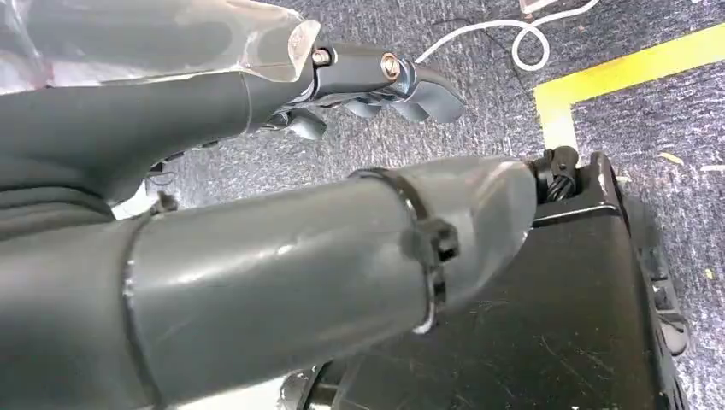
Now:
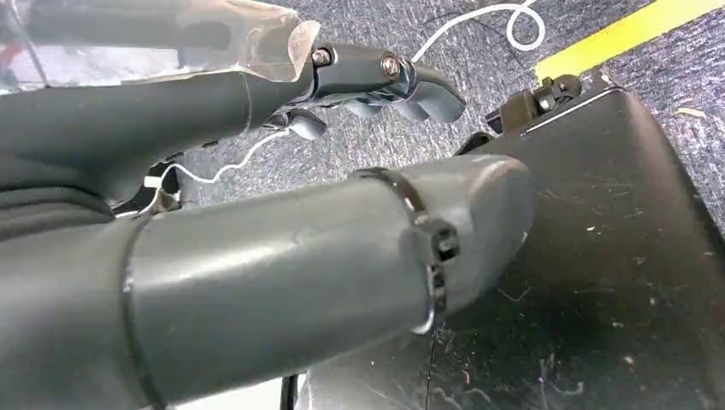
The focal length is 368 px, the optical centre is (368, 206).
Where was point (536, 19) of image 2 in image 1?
[542, 40]
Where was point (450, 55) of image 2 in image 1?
[453, 61]
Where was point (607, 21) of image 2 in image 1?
[609, 56]
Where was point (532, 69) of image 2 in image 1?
[531, 90]
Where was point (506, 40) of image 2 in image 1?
[510, 57]
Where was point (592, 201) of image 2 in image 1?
[576, 374]
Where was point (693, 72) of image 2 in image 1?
[679, 120]
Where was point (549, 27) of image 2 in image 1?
[553, 51]
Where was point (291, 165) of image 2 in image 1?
[280, 145]
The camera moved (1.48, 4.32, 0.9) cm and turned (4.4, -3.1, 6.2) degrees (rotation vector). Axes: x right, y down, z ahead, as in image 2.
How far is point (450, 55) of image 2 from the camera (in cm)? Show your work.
Match in image 1: (453, 61)
Lens distortion: small
With the camera's turn undone = (453, 61) rotated by (-4.4, 3.1, -6.2) degrees = (457, 82)
Disparity in y = 82 - 55 = 27 px
Pixels from centre = 82 - 206 = -124 px
Depth = (focal length * move down - pixels from centre * move ahead) / disparity = (368 * 4.32 - (-124) * 0.9) / 27 = (1589.76 - (-111.6)) / 27 = 1701.36 / 27 = 63.0 cm
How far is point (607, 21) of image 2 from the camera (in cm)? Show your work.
Match in image 1: (609, 56)
Lens distortion: small
With the camera's turn undone = (609, 56) rotated by (-4.4, 3.1, -6.2) degrees = (614, 57)
Disparity in y = 57 - 21 = 36 px
Pixels from centre = 57 - 206 = -149 px
Depth = (focal length * move down - pixels from centre * move ahead) / disparity = (368 * 4.32 - (-149) * 0.9) / 36 = (1589.76 - (-134.1)) / 36 = 1723.86 / 36 = 47.9 cm
